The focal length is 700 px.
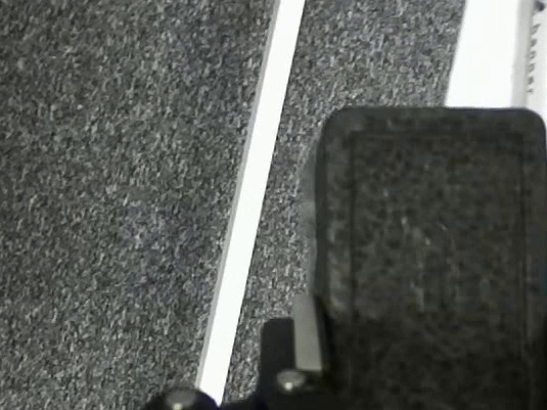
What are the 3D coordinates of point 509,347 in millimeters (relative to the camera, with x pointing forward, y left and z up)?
(151, -52, -31)

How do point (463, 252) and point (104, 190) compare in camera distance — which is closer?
point (463, 252)

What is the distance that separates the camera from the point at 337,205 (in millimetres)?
159

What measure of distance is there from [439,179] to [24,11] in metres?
0.920

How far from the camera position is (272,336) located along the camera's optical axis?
0.475 feet

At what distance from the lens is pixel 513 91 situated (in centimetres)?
26.3

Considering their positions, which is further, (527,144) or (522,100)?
(522,100)

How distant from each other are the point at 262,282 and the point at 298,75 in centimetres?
31.6

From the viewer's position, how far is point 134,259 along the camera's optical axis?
0.990 metres

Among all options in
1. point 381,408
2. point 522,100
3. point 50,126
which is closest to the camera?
point 381,408

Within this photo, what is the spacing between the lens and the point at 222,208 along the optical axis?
102.7cm

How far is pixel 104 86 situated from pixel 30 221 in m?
0.211

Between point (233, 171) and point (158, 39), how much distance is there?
21.2 centimetres

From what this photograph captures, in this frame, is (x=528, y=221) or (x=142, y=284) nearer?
(x=528, y=221)

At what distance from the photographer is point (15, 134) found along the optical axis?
95.4 cm

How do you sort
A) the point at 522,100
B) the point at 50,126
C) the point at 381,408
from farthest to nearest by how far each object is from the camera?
the point at 50,126 > the point at 522,100 > the point at 381,408

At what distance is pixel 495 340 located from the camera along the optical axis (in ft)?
0.496

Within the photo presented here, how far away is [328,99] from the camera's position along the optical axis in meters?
1.078

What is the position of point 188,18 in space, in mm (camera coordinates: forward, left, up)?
(1022, 120, 263)

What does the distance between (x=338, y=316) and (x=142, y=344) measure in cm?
87.7

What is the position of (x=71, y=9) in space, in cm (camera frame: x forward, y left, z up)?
(97.9, 27.4, 26.3)

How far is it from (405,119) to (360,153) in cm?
1.3

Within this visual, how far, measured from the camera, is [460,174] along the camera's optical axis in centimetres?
15.9
